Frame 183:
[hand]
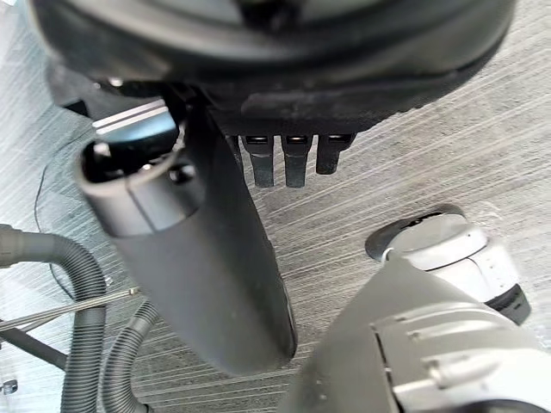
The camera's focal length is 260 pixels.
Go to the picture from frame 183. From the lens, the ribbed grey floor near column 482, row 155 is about 51.0cm away.
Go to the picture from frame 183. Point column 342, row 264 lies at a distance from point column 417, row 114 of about 37.1cm.
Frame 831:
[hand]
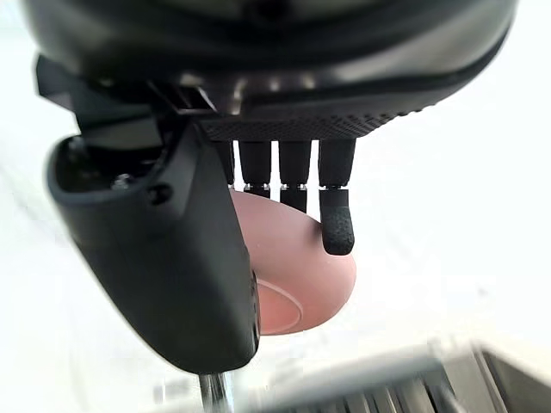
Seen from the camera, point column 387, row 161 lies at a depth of 44.6cm.
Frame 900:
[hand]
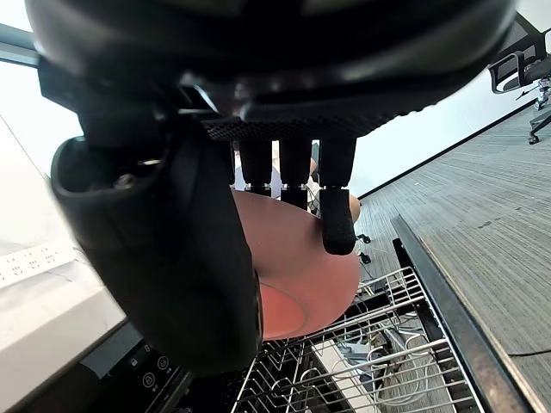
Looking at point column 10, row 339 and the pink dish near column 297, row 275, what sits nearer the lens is the pink dish near column 297, row 275.
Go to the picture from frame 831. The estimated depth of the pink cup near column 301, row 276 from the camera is 12.0cm.
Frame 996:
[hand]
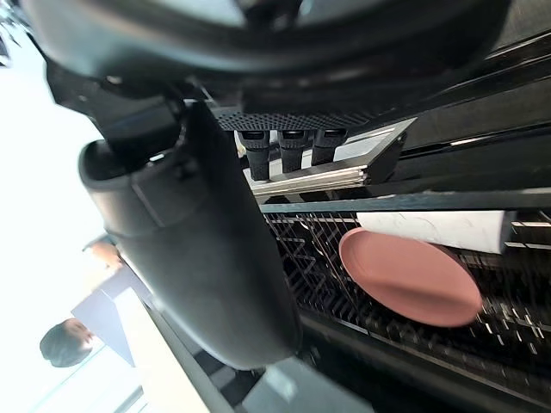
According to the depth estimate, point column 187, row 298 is 6.5cm from the camera.
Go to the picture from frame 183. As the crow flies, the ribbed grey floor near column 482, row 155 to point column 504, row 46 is 21.8cm.
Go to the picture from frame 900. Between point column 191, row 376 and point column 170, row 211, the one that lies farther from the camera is point column 191, row 376.
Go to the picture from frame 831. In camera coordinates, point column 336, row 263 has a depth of 12.4cm.
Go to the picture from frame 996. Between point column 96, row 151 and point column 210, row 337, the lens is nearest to point column 96, row 151.
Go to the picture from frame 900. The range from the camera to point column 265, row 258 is 12.1cm.
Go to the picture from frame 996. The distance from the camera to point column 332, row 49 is 4.4cm.
